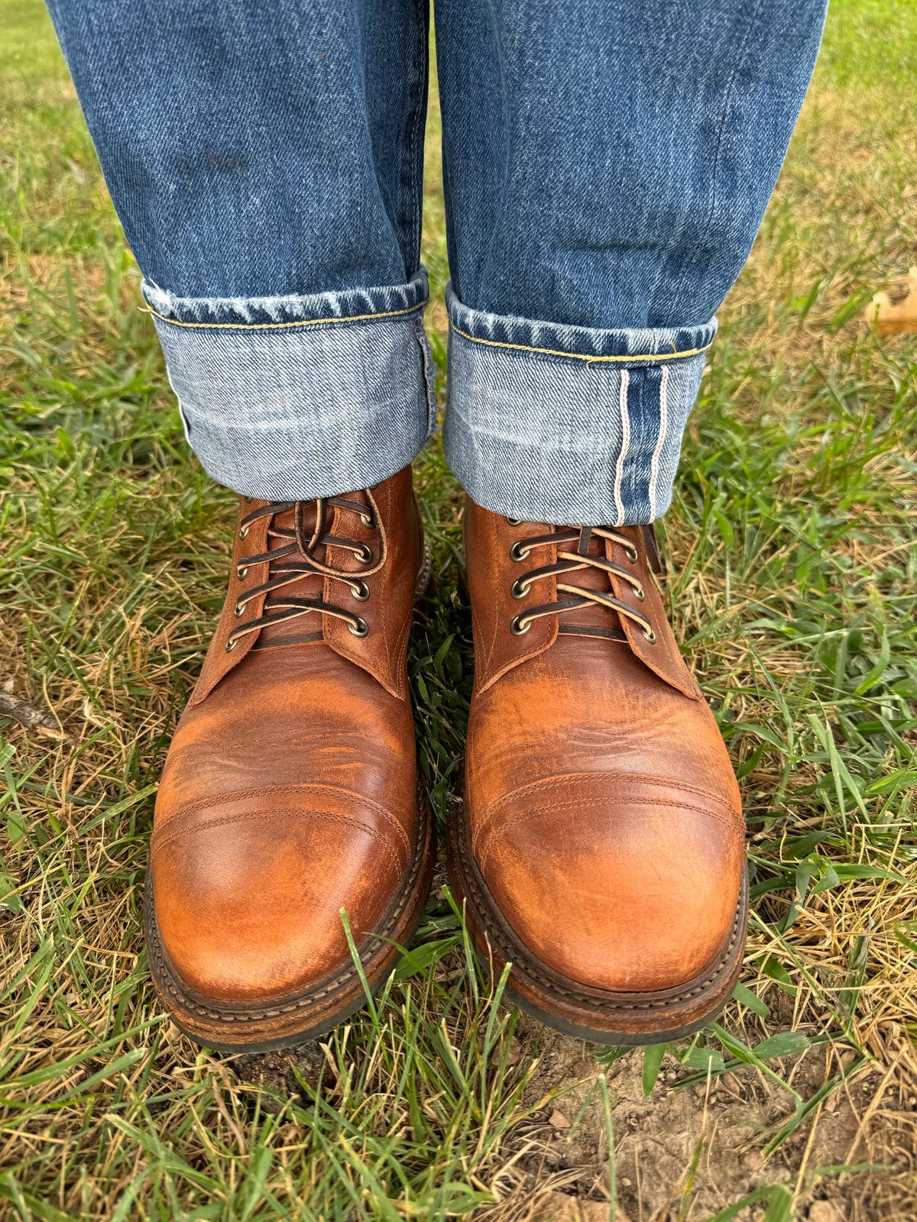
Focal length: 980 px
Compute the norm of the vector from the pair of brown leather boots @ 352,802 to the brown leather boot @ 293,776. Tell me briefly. Around 1 inch, point to point.
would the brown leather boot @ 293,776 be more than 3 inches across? Yes
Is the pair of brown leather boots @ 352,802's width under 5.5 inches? No
